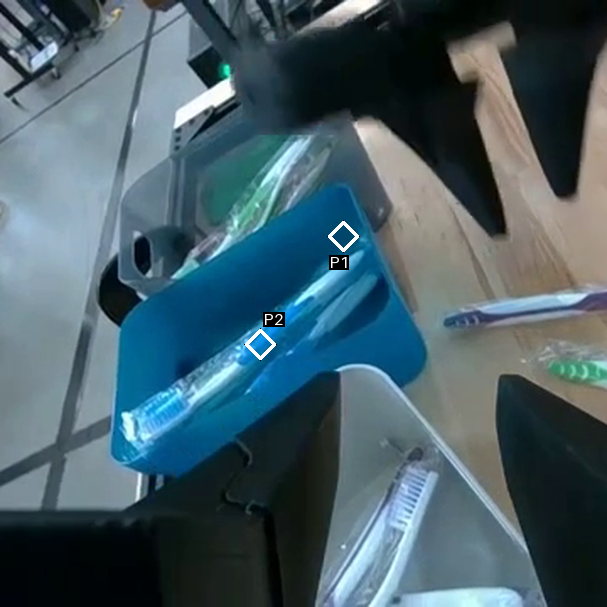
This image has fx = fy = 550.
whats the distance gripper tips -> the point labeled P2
23.9 cm

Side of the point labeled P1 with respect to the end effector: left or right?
left

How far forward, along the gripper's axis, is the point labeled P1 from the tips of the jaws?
27.2 cm

